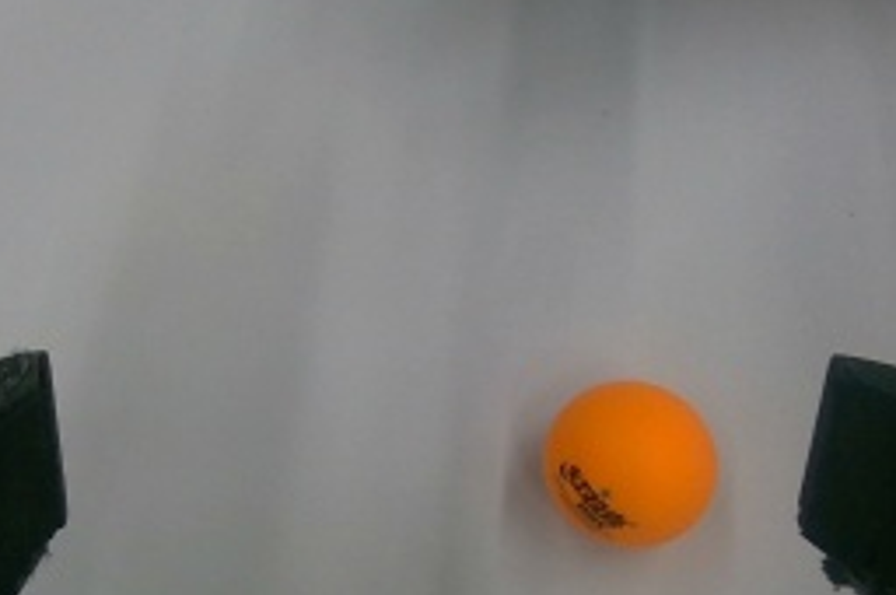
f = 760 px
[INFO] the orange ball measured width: 40 millimeters
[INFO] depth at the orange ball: 171 millimeters
